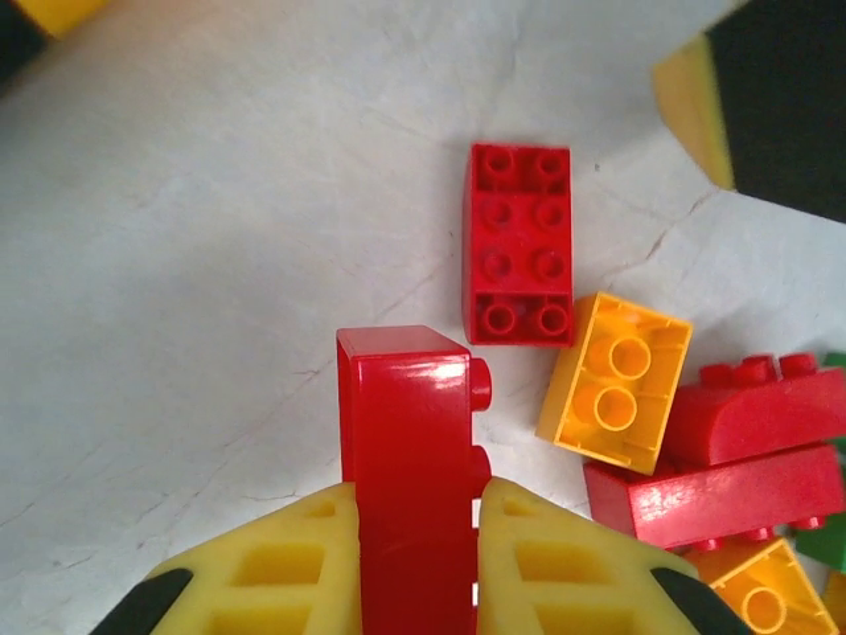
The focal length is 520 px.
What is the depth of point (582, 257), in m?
0.18
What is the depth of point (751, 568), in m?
0.16
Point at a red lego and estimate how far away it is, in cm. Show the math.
Pixel: (518, 224)
Opposite edges: (518, 147), (518, 343)
Size in the image = 343 - 147 = 196 px
True size: about 6.1 cm
Distance from the camera = focal length * true size / size in the image = 520 * 6.1 / 196 = 16.2 cm
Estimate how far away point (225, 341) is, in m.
0.17
